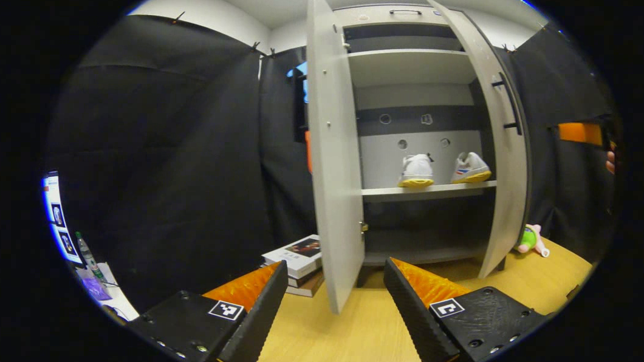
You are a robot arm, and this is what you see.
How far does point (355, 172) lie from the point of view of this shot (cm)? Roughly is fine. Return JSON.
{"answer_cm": 46}
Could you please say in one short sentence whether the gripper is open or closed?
The gripper is open.
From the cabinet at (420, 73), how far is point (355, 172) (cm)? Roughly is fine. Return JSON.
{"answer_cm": 50}
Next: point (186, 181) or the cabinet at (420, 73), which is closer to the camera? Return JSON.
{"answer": "cabinet at (420, 73)"}
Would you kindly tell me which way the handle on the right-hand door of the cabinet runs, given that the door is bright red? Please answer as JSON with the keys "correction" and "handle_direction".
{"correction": "The right-hand door is not bright red; it is a pale, whitish colour.", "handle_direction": "roughly vertical, along the door"}
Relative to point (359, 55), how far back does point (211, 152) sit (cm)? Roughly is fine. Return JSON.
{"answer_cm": 30}
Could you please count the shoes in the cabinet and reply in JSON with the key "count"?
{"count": 2}
